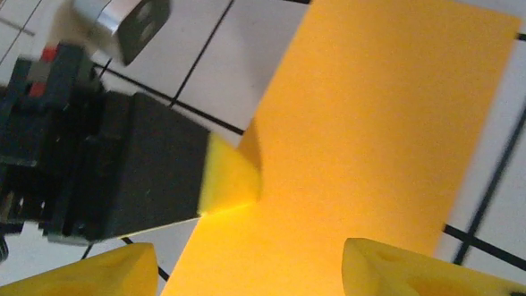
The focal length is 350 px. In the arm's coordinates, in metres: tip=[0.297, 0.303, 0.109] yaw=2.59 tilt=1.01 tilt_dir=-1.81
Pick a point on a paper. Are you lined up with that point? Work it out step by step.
Paper: pixel (374, 134)
Spot straight below the gripper: (337, 281)
Gap right in the picture ≈ 0.031 m
Gap up in the picture ≈ 0.070 m
Picture right, in the arm's axes = (cos(yaw), sin(yaw)) = (cos(2.59), sin(2.59)) = (-0.852, 0.524)
Picture up, in the arm's axes = (-sin(yaw), cos(yaw)) = (-0.524, -0.852)
Move = gap right × picture right + gap up × picture up = 0.031 × (-0.852, 0.524) + 0.070 × (-0.524, -0.852) = (-0.063, -0.043) m
Goal = tip + move = (0.297, 0.303) + (-0.063, -0.043) = (0.234, 0.260) m
Length of the move = √((-0.063)² + (-0.043)²) = 0.076 m
Lined up (within 0.02 m)? 0.076 ≥ 0.02, so no
